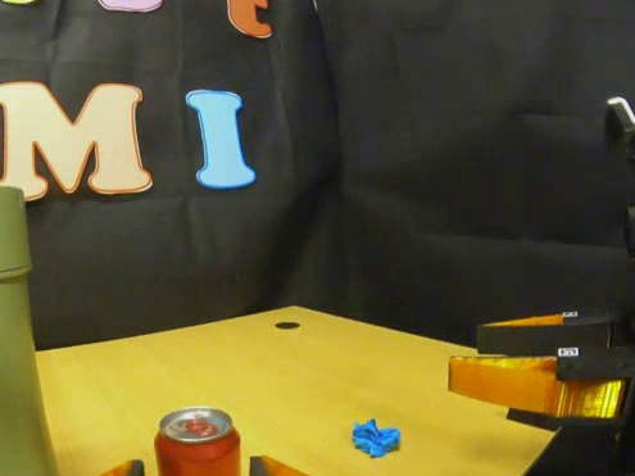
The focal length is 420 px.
Q1. Find the distance between pixel (506, 93) and the camera. [inches]
A1. I'd say 35.0 inches.

Q2. I'd like the distance from the camera to pixel (312, 348). [inches]
A2. I'd estimate 27.2 inches.

Q3. What's the depth to pixel (408, 241) in inches?
A3. Pixel (408, 241) sits about 38.8 inches away.

